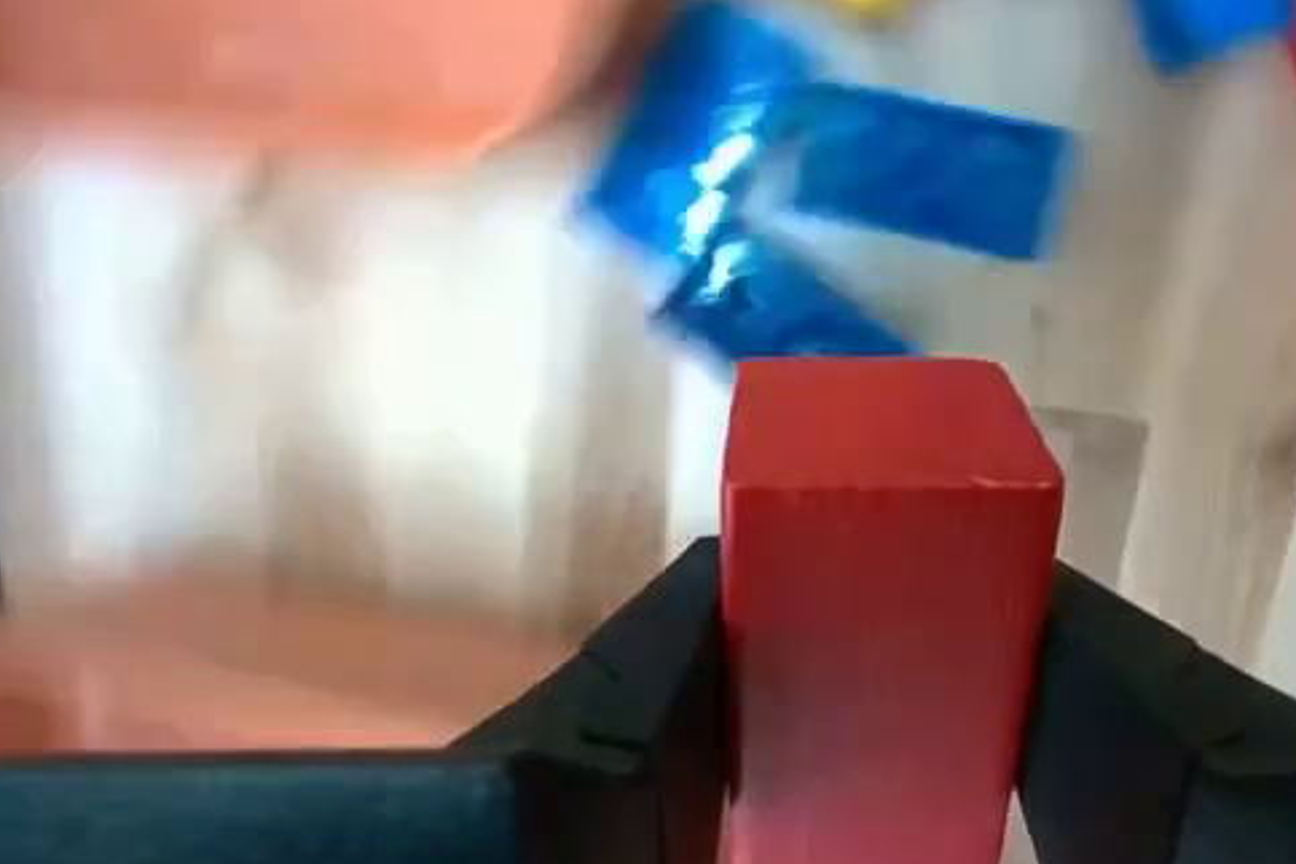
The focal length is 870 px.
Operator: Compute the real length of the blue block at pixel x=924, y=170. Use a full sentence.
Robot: Lengthwise, the blue block at pixel x=924, y=170 comes in at around 6.5 centimetres.
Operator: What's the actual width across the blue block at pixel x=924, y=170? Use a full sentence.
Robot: To fit around the blue block at pixel x=924, y=170, the fingers should spread 3.2 centimetres.
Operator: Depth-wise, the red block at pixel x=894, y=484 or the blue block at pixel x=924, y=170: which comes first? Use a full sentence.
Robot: From the camera's viewpoint, the closer of the red block at pixel x=894, y=484 and the blue block at pixel x=924, y=170 is the red block.
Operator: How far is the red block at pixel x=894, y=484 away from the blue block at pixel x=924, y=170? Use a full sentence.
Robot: Measured point to point, the red block at pixel x=894, y=484 and the blue block at pixel x=924, y=170 are 15.6 centimetres apart.
